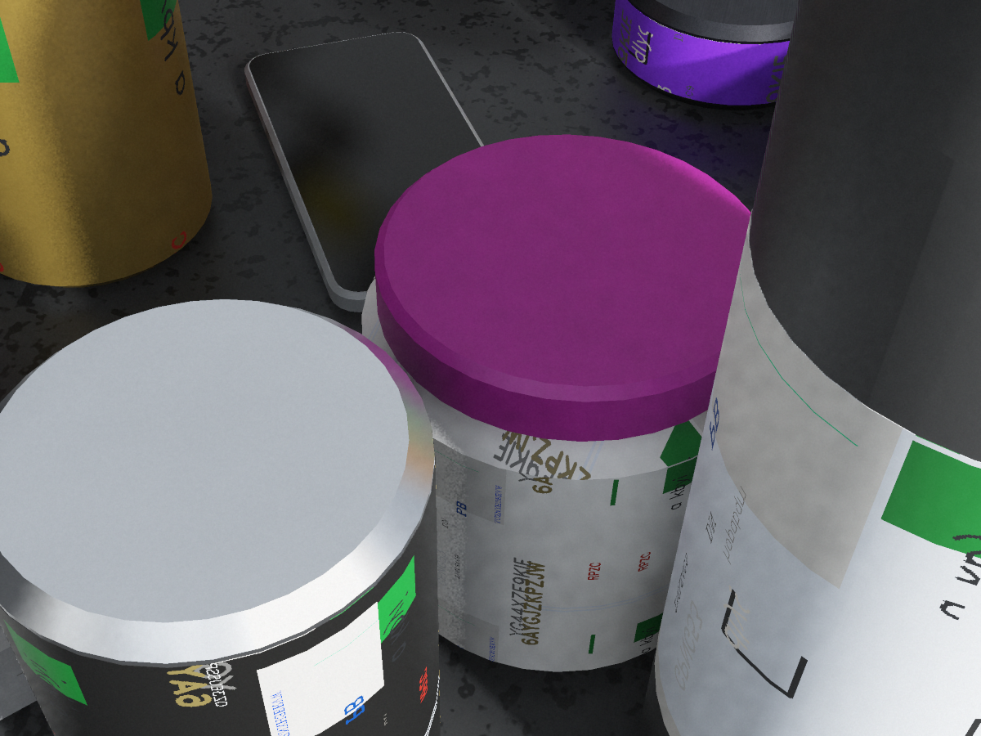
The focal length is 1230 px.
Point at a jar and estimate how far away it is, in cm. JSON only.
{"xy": [558, 381], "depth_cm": 22.3}
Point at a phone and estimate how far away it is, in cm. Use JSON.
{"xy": [355, 141], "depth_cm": 42.1}
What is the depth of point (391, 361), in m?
0.21
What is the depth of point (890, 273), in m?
0.13
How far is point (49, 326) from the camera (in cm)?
36.7
